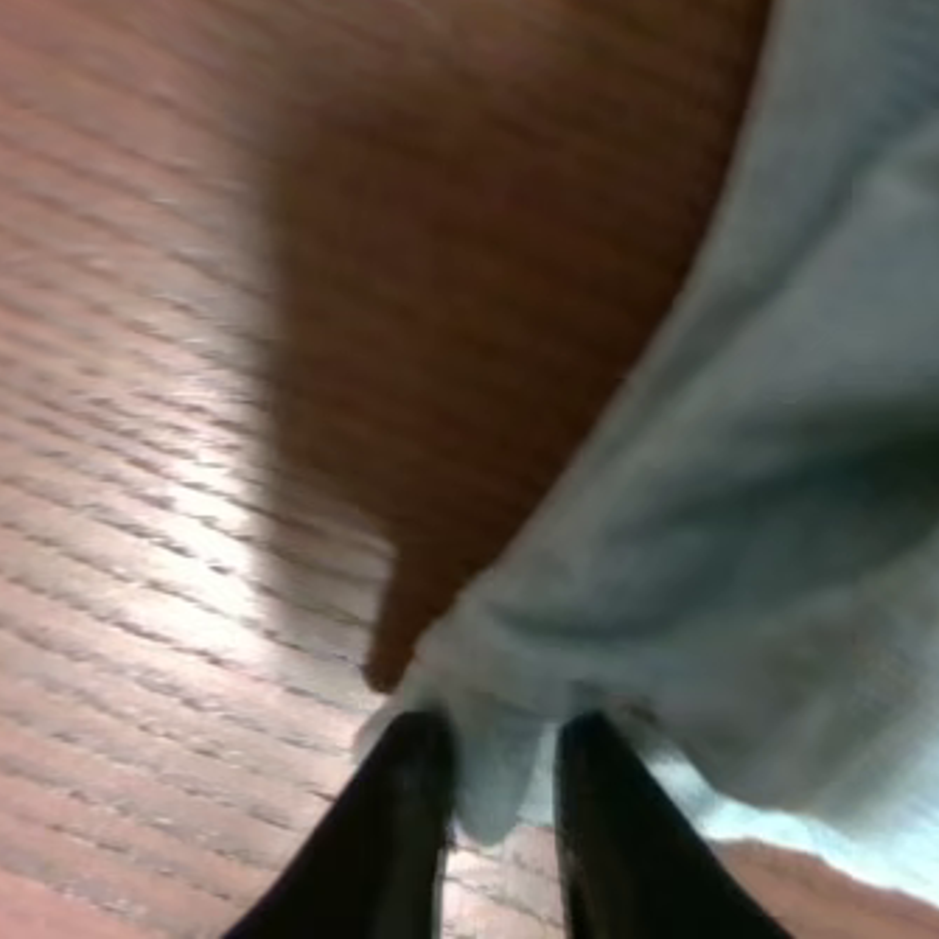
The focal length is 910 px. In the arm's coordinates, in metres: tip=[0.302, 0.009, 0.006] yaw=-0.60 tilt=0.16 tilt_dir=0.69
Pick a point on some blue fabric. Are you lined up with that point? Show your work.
Blue fabric: pixel (783, 570)
Spot straight below the gripper: (487, 685)
Gap right in the picture ≈ 0.032 m
Gap up in the picture ≈ 0.017 m
Picture right, in the arm's axes = (cos(yaw), sin(yaw)) = (cos(-0.60), sin(-0.60)) = (0.825, -0.565)
Picture up, in the arm's axes = (-sin(yaw), cos(yaw)) = (0.565, 0.825)
Move = gap right × picture right + gap up × picture up = 0.032 × (0.825, -0.565) + 0.017 × (0.565, 0.825) = (0.036, -0.004) m
New position = tip + move = (0.302, 0.009) + (0.036, -0.004) = (0.338, 0.005) m
Length of the move = √(0.036² + (-0.004)²) = 0.036 m
Lined up (within 0.02 m)? 0.036 ≥ 0.02, so no
